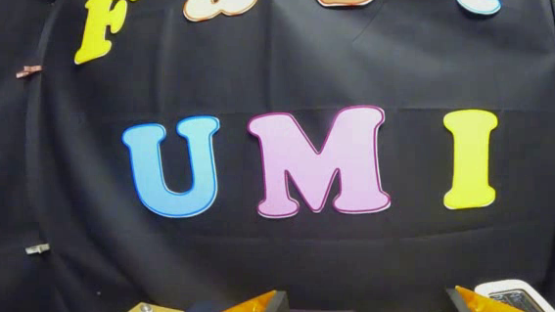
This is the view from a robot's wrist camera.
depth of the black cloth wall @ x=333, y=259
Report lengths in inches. 32.4 inches or so.
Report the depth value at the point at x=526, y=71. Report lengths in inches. Around 28.2 inches.
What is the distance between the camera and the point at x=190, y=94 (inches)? 35.3 inches or so.
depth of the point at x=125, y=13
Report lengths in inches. About 37.0 inches.
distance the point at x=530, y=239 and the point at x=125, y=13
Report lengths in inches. Somewhere around 63.0 inches.
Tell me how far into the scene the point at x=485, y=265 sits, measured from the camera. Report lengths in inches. 29.2 inches.
